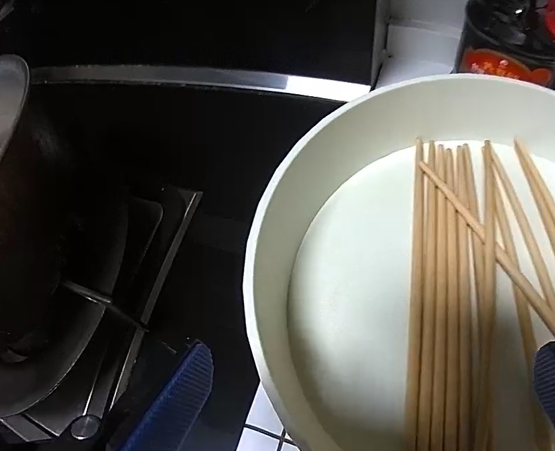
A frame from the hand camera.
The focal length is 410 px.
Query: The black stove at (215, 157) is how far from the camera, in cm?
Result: The camera is 34.5 centimeters from the black stove at (215, 157).
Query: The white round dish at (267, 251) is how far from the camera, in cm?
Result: The camera is 21.2 centimeters from the white round dish at (267, 251).
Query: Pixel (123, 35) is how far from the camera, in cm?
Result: The camera is 39.4 centimeters from pixel (123, 35).
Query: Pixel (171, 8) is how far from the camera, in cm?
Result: The camera is 34.6 centimeters from pixel (171, 8).
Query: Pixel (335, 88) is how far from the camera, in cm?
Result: The camera is 36.0 centimeters from pixel (335, 88).
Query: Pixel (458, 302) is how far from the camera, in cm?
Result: The camera is 21.8 centimeters from pixel (458, 302).
